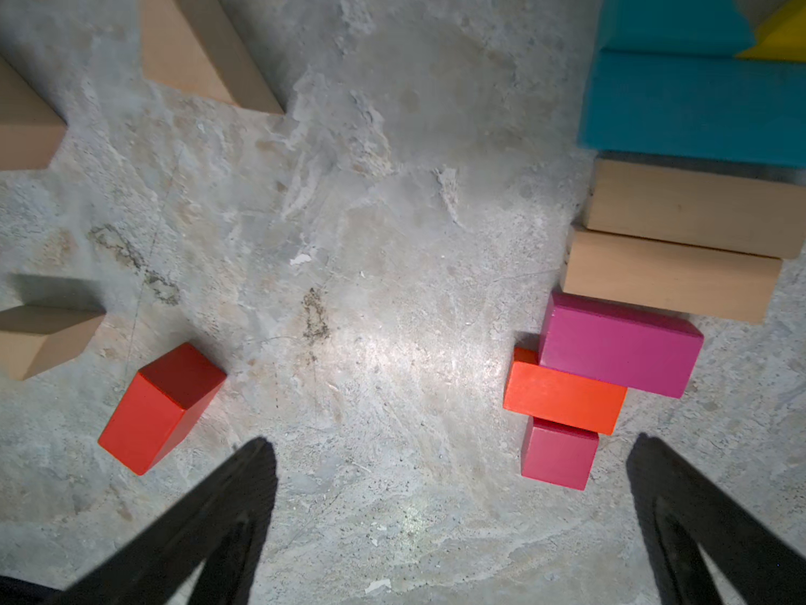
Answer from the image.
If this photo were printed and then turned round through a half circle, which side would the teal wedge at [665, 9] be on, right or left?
left

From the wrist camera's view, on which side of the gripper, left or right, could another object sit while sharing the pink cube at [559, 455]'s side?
right

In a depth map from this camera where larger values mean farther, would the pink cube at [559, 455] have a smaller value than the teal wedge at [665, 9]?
no

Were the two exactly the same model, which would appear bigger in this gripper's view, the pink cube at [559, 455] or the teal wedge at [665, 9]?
the teal wedge

